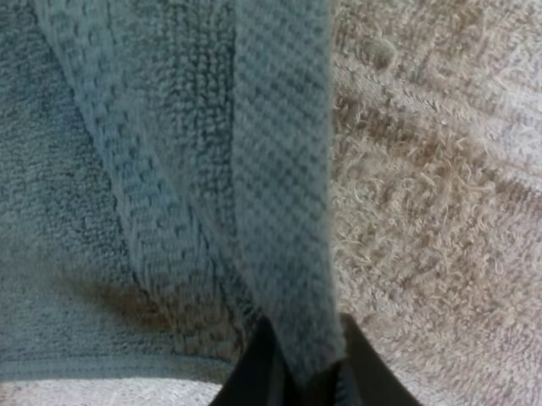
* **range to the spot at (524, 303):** 7.5 in
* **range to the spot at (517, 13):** 6.4 in
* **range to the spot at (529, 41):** 6.5 in
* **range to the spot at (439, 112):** 6.7 in
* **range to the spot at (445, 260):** 7.3 in
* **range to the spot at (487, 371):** 7.8 in
